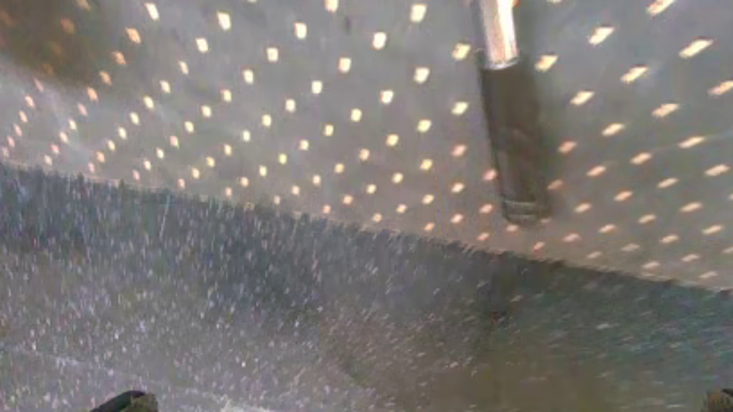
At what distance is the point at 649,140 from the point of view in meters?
0.19

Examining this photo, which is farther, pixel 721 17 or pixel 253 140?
pixel 253 140

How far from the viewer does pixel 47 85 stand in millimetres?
267

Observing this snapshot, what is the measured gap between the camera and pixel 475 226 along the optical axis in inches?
10.57

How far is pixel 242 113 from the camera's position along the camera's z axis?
0.24 m

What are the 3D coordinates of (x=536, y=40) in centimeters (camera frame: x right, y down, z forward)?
(4.9, -4.8, 16.5)

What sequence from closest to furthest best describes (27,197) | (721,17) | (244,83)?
(721,17)
(244,83)
(27,197)

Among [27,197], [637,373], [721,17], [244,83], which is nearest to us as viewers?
[721,17]

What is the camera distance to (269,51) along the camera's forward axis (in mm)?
206

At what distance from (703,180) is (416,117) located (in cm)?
10.4

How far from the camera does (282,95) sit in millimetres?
225

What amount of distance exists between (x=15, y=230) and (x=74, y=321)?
0.225 feet

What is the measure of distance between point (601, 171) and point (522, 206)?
39 mm

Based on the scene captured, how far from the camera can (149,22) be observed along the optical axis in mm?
211

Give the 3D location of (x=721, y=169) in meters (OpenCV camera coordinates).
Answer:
(0.121, -0.013, 0.187)

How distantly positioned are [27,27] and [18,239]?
5.50 inches

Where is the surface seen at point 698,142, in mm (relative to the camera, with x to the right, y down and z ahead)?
(107, -21, 180)

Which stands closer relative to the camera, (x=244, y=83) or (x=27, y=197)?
(x=244, y=83)

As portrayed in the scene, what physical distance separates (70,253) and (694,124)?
0.30 m

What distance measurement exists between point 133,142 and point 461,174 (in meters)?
0.16

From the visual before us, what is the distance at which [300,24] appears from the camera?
190mm

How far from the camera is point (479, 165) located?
22.7 cm

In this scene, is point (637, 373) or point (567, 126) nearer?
point (567, 126)
